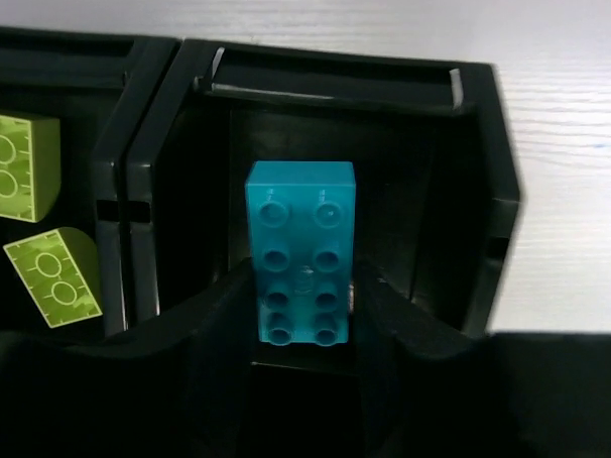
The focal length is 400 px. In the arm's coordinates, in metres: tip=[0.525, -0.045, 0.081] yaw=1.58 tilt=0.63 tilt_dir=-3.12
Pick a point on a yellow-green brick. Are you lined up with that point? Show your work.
Yellow-green brick: pixel (30, 137)
Going straight down, the gripper lands at: (304, 267)
Error right in the image ≈ -0.120 m
Error up in the image ≈ 0.047 m
Image right, in the arm's axes = (cos(yaw), sin(yaw)) = (cos(1.58), sin(1.58)) = (-0.009, 1.000)
Image up, in the arm's axes = (-sin(yaw), cos(yaw)) = (-1.000, -0.009)
Move = error right · image right + error up · image up = -0.120 · (-0.009, 1.000) + 0.047 · (-1.000, -0.009) = (-0.046, -0.120) m
Target = tip + move = (0.525, -0.045) + (-0.046, -0.120) = (0.479, -0.165) m
Distance to move = √((-0.046)² + (-0.120)²) = 0.129 m
Lined up (within 0.02 m)? 0.129 ≥ 0.02, so no
